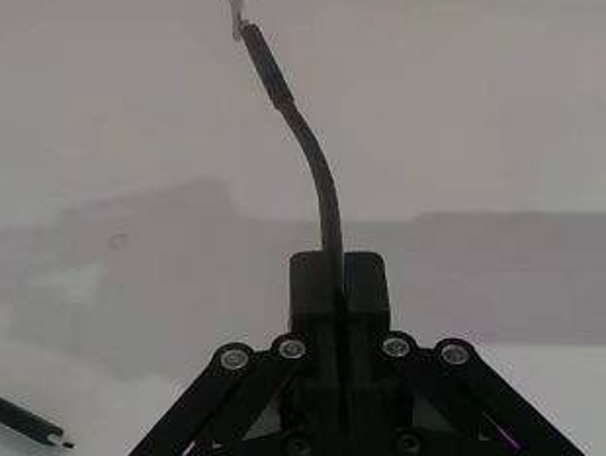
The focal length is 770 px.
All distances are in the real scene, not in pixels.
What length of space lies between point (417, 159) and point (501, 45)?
104 millimetres

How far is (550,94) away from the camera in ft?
1.231

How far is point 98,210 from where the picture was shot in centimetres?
35.1

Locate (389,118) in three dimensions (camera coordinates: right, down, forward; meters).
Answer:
(0.043, -0.054, 0.375)

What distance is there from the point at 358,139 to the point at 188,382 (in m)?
0.147

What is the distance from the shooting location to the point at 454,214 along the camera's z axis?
1.068 feet

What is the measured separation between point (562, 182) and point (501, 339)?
0.089 m

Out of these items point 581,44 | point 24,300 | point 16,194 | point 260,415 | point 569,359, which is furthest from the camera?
point 581,44

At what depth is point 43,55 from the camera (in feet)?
1.480

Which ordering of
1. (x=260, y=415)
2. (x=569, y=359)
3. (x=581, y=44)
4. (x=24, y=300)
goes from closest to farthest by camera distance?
(x=260, y=415) → (x=569, y=359) → (x=24, y=300) → (x=581, y=44)

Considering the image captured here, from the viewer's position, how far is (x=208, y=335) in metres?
0.296

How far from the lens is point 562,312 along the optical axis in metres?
0.285

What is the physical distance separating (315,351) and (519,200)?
0.205m

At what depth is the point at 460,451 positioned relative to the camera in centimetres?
11.2

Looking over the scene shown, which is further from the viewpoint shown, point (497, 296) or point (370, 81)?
point (370, 81)

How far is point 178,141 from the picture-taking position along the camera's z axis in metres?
0.381

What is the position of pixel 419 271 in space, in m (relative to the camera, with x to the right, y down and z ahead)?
(0.046, 0.017, 0.306)

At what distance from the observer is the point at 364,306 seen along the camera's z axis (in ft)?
0.504

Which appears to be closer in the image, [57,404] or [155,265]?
[57,404]

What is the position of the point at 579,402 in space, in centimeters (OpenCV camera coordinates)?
(9.3, 5.8, 25.9)

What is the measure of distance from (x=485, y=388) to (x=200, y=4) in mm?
393

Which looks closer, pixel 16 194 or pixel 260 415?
pixel 260 415

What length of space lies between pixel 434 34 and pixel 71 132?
204 millimetres
